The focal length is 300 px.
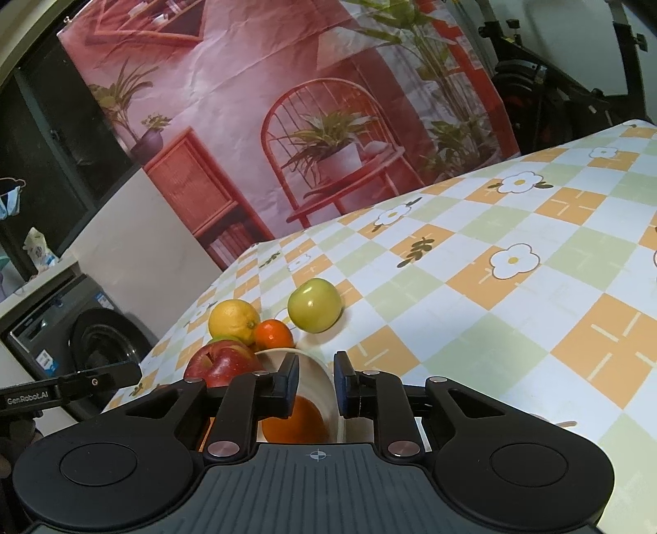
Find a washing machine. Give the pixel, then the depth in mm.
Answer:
(82, 329), 974 mm

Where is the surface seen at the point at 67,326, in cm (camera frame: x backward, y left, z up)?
(-90.8, 96.5, -15.5)

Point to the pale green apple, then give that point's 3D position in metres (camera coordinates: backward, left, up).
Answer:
(314, 305), at (-0.258, -0.001, -0.015)

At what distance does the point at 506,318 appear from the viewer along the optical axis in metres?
0.16

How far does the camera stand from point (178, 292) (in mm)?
1331

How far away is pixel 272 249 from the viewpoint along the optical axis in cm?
64.3

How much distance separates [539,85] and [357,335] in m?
1.16

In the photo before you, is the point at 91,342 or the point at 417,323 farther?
the point at 91,342

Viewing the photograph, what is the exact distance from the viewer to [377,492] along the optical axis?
0.143 ft

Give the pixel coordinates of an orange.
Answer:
[296, 419]

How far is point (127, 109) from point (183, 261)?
0.71 m

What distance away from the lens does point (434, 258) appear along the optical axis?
0.863ft

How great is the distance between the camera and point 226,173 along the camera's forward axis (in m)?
0.89

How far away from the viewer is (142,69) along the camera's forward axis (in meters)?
0.70

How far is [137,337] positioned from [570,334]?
1507 millimetres

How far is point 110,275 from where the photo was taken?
1244mm

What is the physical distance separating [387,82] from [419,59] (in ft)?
0.55

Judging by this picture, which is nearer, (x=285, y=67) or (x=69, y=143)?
(x=285, y=67)

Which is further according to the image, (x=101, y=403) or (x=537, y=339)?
(x=101, y=403)

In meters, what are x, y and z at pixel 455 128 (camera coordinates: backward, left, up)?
(-0.919, -0.515, 0.577)
